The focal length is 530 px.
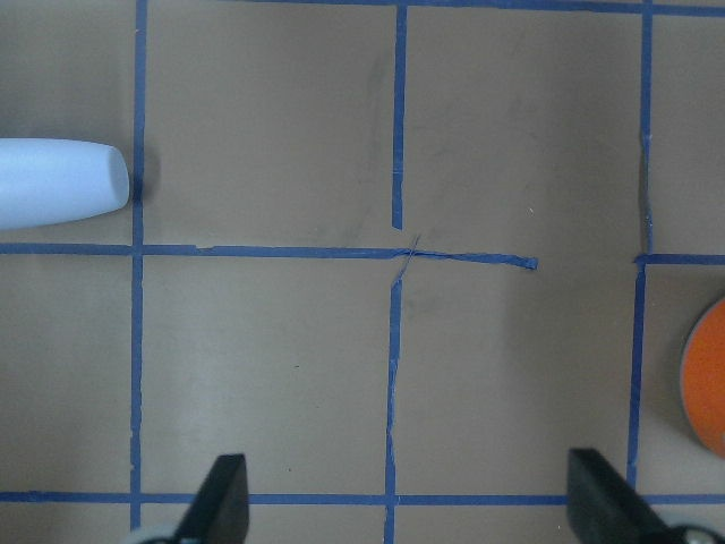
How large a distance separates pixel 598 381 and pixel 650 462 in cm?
9.9

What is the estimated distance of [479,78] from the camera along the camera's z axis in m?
0.50

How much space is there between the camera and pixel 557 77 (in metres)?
0.51

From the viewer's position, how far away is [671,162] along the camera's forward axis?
0.51 meters

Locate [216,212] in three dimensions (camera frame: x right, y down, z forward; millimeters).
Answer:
(-140, -57, 500)

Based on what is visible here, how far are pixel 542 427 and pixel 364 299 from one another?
216 mm

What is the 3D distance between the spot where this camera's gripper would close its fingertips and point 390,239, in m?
0.36

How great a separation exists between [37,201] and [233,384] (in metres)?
0.23

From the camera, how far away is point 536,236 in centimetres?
51.1

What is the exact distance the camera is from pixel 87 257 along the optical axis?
0.50 metres

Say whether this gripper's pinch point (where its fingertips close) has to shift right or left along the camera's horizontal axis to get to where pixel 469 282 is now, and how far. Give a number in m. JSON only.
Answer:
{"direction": "right", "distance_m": 0.090}

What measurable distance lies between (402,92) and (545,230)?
19.1 cm

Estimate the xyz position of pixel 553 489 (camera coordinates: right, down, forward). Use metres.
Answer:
(0.186, 0.214, 0.520)

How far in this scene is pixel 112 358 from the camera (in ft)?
1.65

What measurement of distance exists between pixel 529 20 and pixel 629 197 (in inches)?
7.68

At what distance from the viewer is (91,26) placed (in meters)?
0.49

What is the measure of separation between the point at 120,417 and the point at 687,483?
0.56 meters

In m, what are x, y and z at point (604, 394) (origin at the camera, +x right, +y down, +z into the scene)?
(0.236, 0.121, 0.519)

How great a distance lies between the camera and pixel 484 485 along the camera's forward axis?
518mm

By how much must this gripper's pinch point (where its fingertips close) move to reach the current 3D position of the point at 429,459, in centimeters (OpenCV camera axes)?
(5.2, 12.6, 35.5)

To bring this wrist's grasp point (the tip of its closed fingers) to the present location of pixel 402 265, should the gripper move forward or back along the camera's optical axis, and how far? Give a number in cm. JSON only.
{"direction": "forward", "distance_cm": 34.8}

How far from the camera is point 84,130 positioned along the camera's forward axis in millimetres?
494
